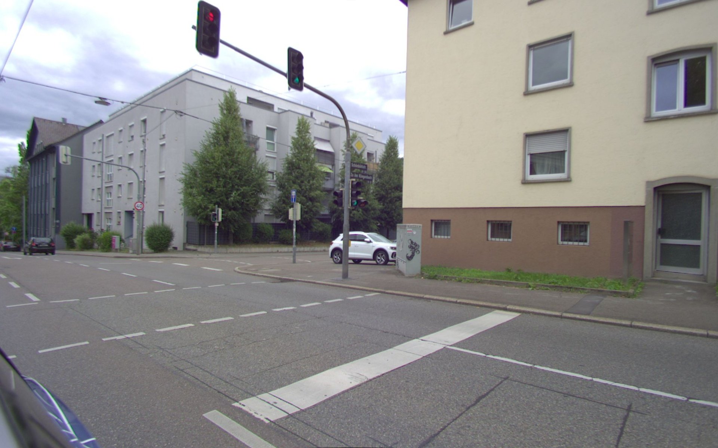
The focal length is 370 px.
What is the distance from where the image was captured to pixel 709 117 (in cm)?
943

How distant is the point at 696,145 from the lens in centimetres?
959

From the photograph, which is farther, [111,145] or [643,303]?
[111,145]

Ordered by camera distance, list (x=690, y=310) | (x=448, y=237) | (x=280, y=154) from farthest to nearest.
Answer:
(x=280, y=154)
(x=448, y=237)
(x=690, y=310)

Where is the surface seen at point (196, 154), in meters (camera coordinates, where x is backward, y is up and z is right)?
(-26.63, 4.72, -11.16)

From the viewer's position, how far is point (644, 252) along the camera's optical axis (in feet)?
33.7

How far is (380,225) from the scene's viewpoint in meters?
42.8

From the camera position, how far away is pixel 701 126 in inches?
376

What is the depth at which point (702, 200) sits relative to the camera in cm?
972

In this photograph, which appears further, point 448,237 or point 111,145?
point 111,145

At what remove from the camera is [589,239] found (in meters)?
11.2

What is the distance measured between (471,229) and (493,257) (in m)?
1.25

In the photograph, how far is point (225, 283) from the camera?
11489mm

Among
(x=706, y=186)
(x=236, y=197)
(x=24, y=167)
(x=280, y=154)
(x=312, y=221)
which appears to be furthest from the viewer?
(x=24, y=167)

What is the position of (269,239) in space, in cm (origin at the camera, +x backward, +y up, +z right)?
(-3041, -130, -684)

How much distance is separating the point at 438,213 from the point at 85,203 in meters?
49.2

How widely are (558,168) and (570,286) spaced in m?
4.78

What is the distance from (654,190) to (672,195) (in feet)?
1.80

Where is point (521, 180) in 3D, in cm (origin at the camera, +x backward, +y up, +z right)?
(-1247, 137, 560)

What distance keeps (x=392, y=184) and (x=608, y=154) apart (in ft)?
93.4

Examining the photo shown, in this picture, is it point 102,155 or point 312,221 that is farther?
point 102,155

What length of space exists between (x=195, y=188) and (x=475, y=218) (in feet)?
69.2

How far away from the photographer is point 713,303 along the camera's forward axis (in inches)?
287
